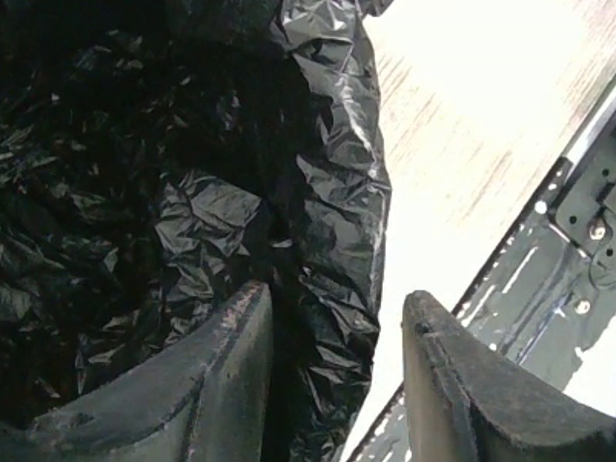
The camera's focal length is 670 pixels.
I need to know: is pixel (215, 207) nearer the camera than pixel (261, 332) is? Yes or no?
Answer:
no
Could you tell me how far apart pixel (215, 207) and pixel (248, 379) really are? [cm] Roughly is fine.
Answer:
8 centimetres
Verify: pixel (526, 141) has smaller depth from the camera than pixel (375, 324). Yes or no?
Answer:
no
